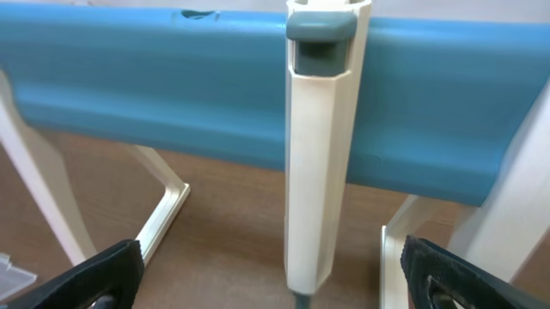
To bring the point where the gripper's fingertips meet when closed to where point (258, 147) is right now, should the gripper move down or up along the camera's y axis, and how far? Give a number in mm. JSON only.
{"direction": "up", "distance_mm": 35}

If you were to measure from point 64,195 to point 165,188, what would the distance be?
0.202 meters

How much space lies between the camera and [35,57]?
0.517 feet

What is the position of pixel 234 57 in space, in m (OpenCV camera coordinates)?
(-0.018, -0.045, 0.127)

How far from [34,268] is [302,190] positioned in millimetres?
394

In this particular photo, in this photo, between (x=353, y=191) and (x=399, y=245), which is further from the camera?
(x=353, y=191)

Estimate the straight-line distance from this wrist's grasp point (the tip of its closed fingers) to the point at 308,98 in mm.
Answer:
53

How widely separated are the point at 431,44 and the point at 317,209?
7.7 centimetres

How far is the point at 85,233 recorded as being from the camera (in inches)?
9.64

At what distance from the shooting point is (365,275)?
0.314m

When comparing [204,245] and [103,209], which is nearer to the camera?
[204,245]

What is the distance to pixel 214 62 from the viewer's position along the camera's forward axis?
0.430 feet

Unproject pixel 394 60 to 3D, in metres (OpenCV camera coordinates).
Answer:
(0.047, -0.037, 0.108)

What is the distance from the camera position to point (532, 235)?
11.7 centimetres

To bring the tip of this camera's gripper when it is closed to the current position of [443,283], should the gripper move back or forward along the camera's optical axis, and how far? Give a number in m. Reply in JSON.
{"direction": "back", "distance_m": 0.021}

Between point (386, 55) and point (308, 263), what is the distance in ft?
0.328

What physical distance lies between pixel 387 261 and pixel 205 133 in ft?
0.848

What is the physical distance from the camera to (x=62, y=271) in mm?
336

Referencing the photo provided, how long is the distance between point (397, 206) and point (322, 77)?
13.03 inches

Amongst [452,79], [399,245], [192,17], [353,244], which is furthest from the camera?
[353,244]

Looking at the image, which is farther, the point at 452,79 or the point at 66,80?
the point at 66,80

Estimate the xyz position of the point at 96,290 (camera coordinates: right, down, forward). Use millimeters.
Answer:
(-46, 35, 73)

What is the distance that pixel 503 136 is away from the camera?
0.109 metres

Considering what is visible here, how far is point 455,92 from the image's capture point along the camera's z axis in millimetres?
107

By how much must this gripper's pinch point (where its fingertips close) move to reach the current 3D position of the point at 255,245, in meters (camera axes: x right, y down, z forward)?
(-0.022, 0.079, 0.249)

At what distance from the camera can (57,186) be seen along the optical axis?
0.212 m

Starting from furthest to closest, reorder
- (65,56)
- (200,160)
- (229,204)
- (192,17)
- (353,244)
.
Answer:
1. (200,160)
2. (229,204)
3. (353,244)
4. (65,56)
5. (192,17)
